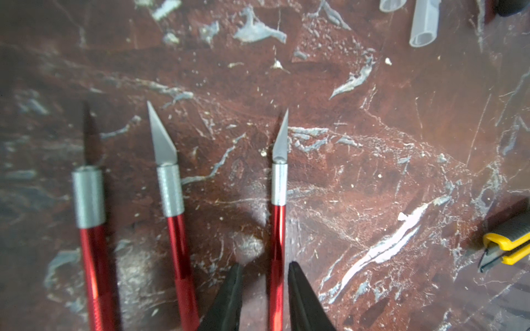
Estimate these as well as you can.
sideways alignment to the red carving knife at pixel (168,173) (centimetres) ... left 3.9
